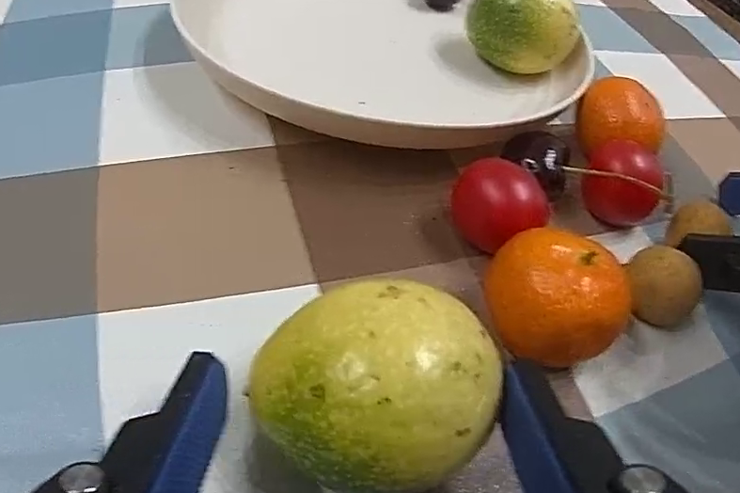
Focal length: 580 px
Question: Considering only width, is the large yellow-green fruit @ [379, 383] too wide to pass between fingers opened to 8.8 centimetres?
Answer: no

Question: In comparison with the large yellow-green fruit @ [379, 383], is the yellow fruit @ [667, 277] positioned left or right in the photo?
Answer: right

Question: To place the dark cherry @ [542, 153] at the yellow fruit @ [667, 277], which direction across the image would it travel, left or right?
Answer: right

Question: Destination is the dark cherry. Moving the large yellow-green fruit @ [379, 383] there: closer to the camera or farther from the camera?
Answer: farther

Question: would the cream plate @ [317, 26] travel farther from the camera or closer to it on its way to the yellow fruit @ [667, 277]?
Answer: closer

